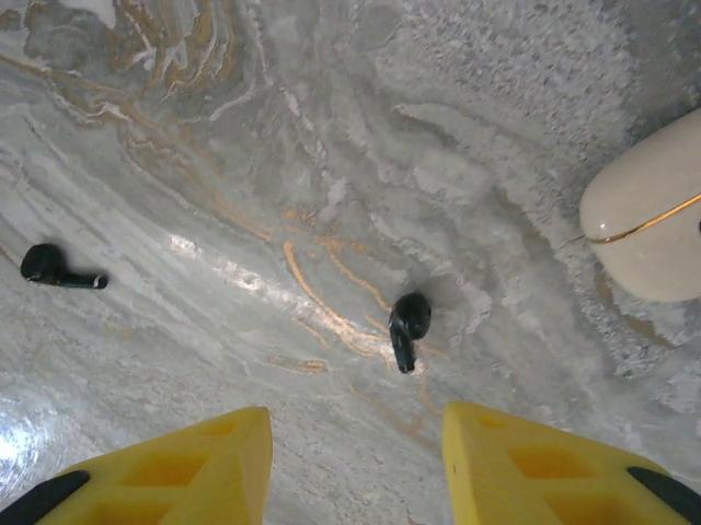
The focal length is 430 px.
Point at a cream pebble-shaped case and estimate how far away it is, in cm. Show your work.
Location: (657, 230)
Opposite edges: (640, 142), (640, 298)
Size in pixels = 298 - 142 = 156 px
Real size: about 4.3 cm
Distance = focal length * real size / size in pixels = 430 * 4.3 / 156 = 11.9 cm
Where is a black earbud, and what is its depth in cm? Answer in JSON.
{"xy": [409, 323], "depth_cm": 14.1}
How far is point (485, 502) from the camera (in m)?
0.065
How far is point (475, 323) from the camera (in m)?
0.151
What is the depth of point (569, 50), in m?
0.119
